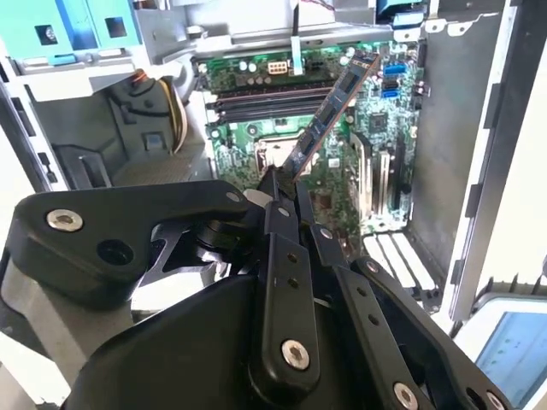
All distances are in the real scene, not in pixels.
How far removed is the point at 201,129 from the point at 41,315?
356 millimetres

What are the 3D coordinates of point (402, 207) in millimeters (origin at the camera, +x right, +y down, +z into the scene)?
(173, 5, 448)

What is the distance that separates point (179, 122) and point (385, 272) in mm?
324

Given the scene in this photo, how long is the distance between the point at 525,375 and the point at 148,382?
79.3 centimetres

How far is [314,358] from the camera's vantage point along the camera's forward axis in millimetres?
65

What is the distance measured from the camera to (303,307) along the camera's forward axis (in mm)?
76

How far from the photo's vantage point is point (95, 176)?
266 millimetres

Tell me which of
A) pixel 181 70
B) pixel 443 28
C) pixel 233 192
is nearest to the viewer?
pixel 233 192

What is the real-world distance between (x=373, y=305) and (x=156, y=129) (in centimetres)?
37.0

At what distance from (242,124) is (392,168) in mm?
190

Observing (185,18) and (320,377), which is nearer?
(320,377)

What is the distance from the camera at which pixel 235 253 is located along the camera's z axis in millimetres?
114

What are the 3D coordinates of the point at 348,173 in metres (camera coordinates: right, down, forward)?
(0.088, -0.035, 0.392)

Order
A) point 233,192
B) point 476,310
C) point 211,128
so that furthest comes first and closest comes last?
point 476,310 → point 211,128 → point 233,192

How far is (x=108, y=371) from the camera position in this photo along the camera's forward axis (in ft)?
0.17

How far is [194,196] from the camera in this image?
10.2 centimetres

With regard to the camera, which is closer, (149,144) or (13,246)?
(13,246)

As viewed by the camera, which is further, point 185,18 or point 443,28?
point 185,18

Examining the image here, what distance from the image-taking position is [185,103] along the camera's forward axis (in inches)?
14.94

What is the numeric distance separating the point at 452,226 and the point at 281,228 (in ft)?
0.97

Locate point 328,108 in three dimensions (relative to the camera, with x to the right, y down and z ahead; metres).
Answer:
(0.026, -0.044, 0.156)

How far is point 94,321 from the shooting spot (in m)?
0.06

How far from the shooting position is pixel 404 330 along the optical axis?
0.311 ft
